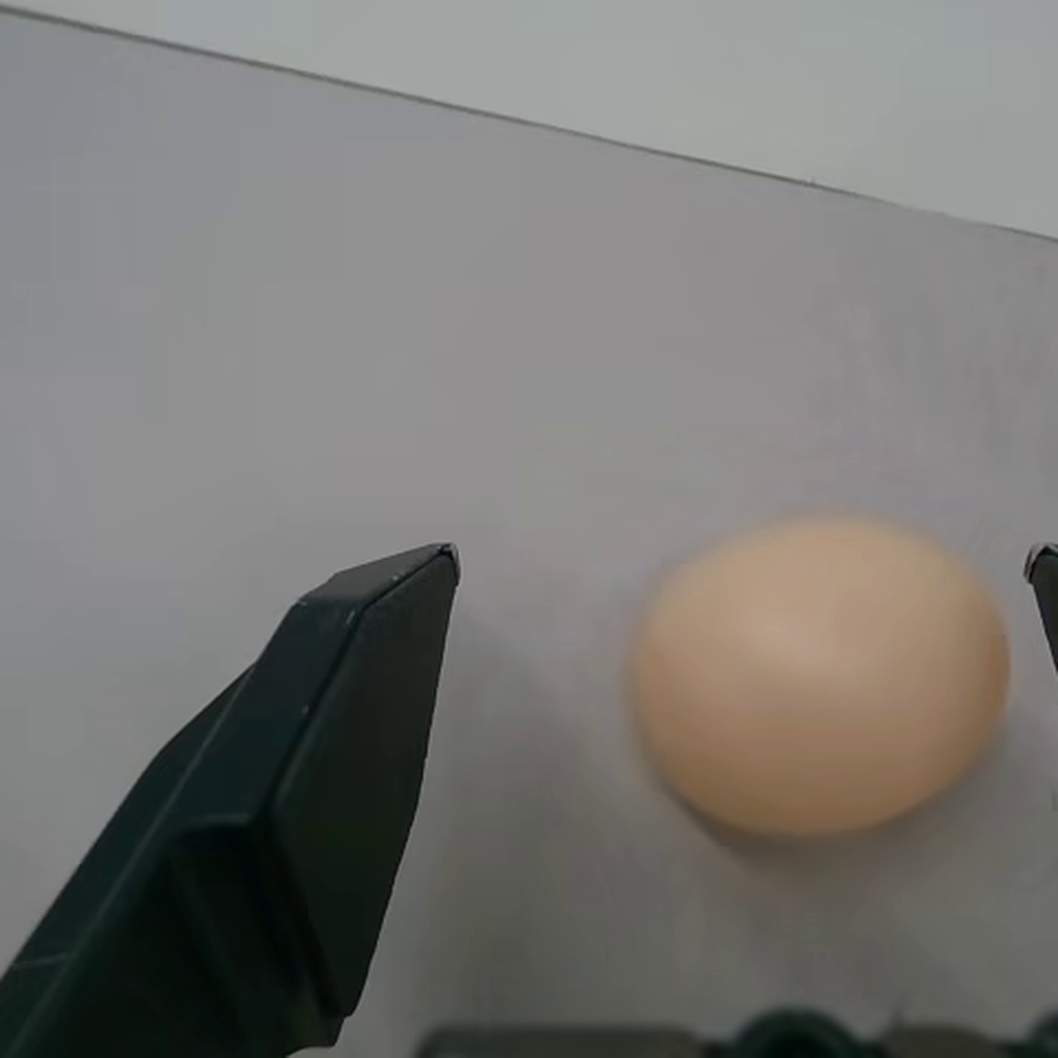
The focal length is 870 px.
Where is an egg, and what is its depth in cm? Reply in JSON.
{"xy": [821, 662], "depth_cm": 9.2}
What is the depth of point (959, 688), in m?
0.10
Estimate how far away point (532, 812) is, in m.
0.11
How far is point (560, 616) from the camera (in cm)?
12.2
